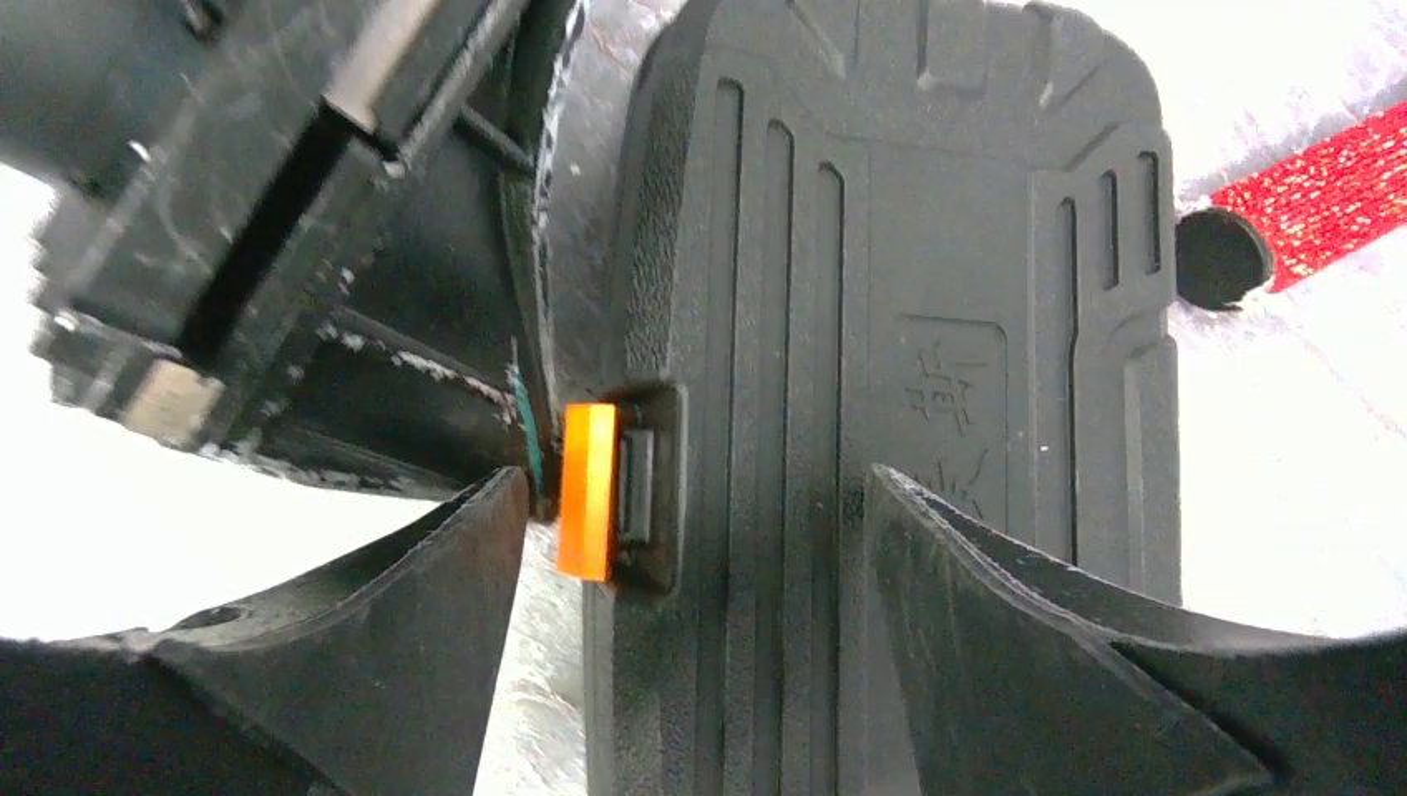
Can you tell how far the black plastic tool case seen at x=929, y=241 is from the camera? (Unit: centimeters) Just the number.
16.4
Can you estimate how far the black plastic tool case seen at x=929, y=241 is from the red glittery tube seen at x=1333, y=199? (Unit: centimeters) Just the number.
17.3
